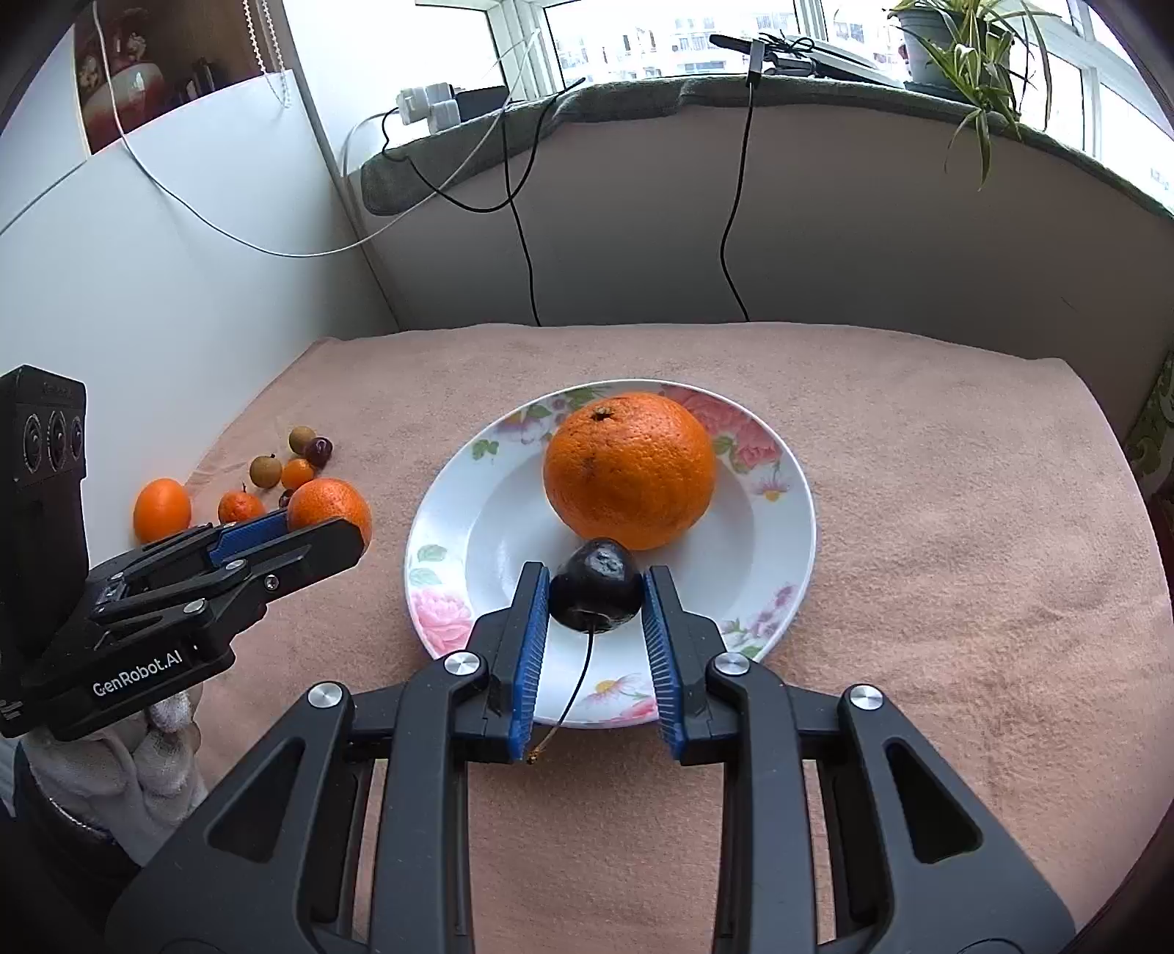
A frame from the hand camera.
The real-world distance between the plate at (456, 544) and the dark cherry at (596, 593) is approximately 11.7cm.
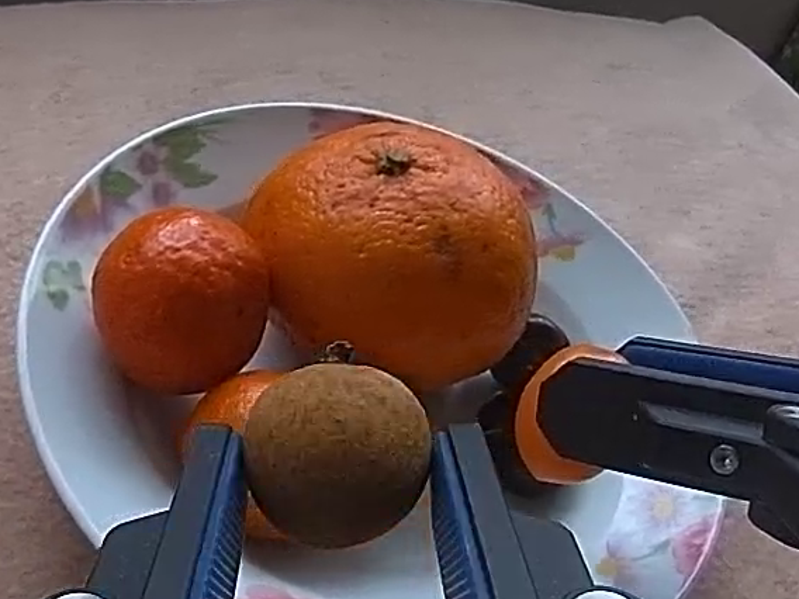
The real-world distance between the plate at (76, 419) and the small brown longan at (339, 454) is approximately 8.0cm.
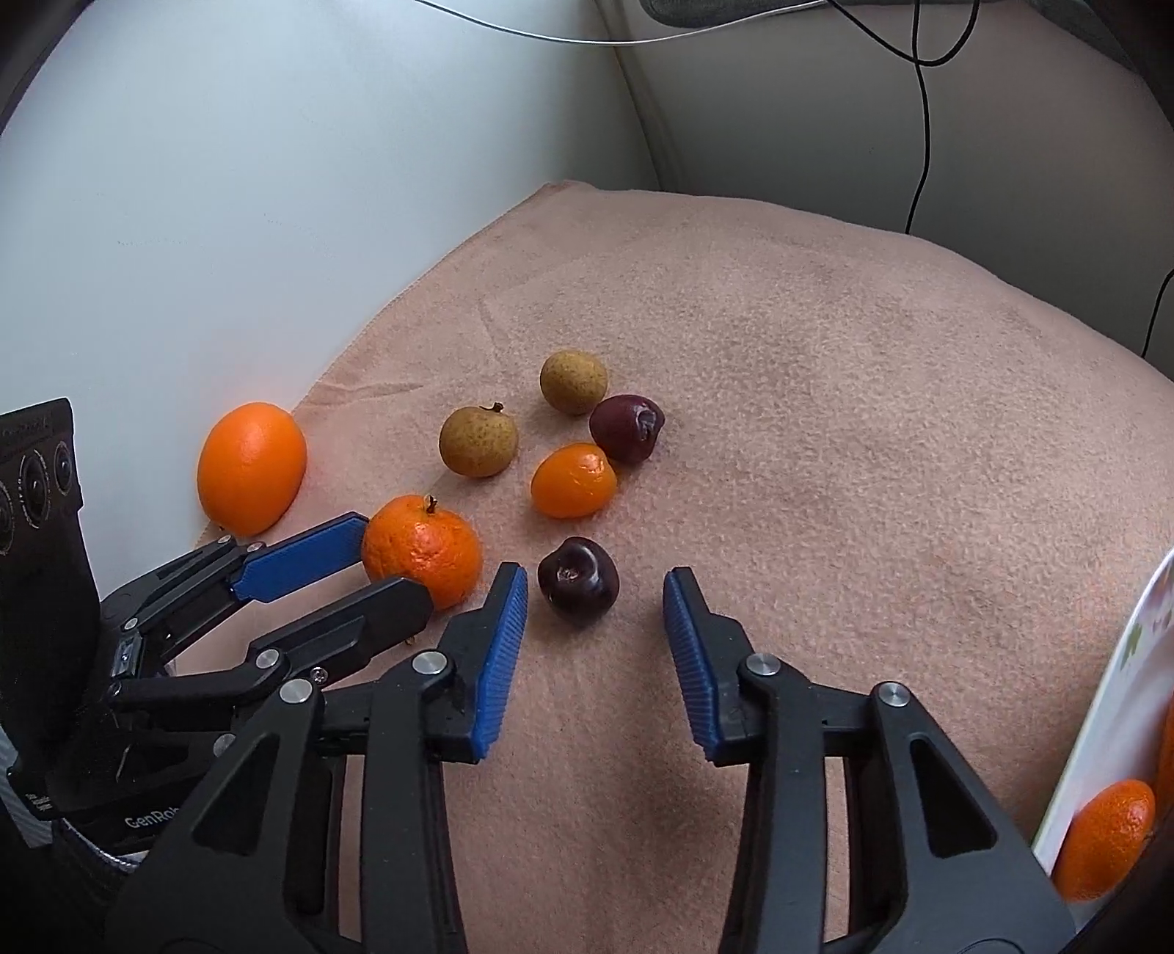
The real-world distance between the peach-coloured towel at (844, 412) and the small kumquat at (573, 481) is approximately 9.5cm.
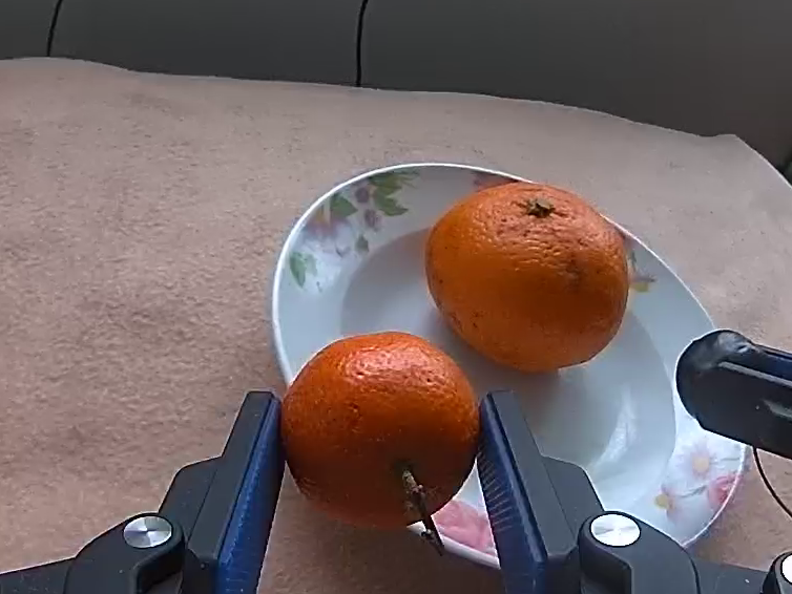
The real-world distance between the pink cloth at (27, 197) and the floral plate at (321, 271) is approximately 12.5cm.
